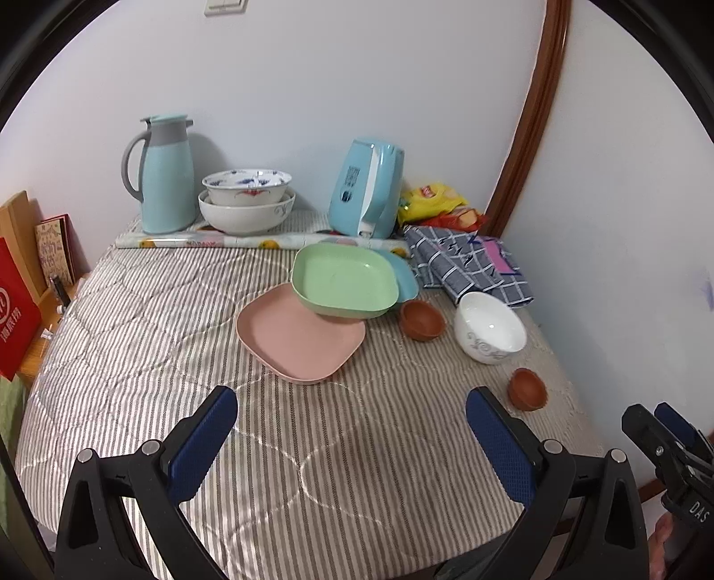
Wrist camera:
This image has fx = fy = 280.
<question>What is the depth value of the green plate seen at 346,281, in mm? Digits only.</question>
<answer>395</answer>
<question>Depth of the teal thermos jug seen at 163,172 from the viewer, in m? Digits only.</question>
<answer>0.368</answer>
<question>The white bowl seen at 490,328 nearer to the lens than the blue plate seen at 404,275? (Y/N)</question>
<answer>Y.</answer>
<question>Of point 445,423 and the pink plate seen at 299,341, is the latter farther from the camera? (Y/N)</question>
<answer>Y.</answer>
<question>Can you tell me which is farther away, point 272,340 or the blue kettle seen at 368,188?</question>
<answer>blue kettle seen at 368,188</answer>
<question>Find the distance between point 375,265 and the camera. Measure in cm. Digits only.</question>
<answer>41.3</answer>
